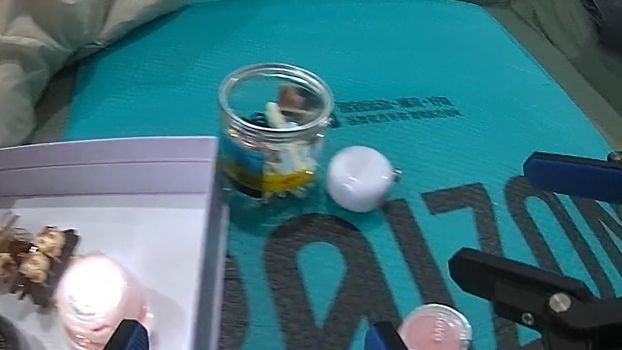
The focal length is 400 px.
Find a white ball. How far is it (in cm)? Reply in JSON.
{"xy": [361, 180], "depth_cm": 27.1}
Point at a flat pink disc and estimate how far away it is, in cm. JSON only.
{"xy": [438, 341], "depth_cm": 22.5}
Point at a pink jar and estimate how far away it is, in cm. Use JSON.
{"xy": [97, 302], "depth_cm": 19.8}
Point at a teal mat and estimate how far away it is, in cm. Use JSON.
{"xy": [399, 51], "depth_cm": 43.7}
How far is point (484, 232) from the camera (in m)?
0.285
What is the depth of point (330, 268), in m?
0.267
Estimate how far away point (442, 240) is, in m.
0.281
